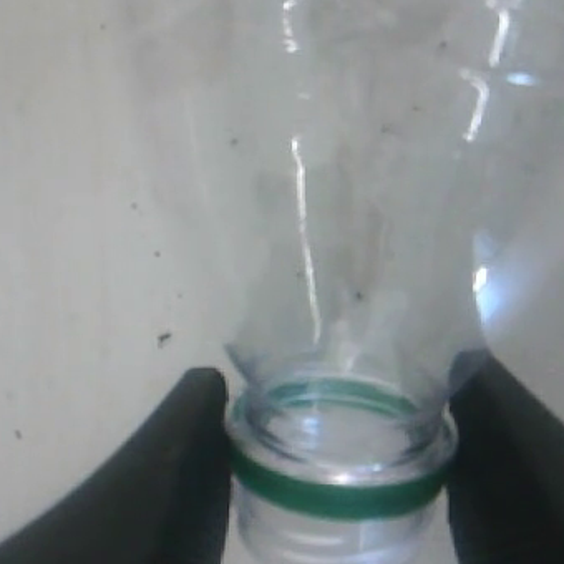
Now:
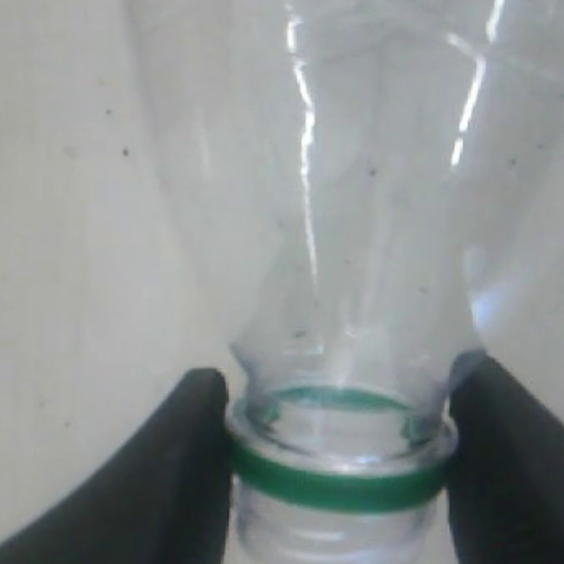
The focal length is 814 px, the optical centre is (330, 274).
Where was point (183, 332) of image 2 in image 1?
[34, 329]
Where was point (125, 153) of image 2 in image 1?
out of view
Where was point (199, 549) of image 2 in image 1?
on the gripper
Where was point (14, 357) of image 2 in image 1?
out of view
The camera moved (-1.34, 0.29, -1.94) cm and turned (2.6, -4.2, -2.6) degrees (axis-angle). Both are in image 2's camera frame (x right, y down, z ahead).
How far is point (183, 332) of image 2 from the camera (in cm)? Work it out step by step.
Match in image 1: (34, 329)
Lens distortion: small
Corrected for the turn = (34, 329) rotated by (-2.6, 4.2, 2.6) degrees = (96, 353)
Shift in x = 96 - 183 = -87 px
Pixels from centre = 96 - 330 = -234 px
Depth = (focal length × move right - pixels from centre × move ahead) / shift = (814 × (-1.34) - (-234) × (-1.94)) / (-87) = (-1090.76 - 453.96) / (-87) = -1544.72 / (-87) = 17.8 cm
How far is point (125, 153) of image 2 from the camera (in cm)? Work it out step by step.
Match in image 1: out of view, so can't triangulate
Depth ≈ 18.0 cm
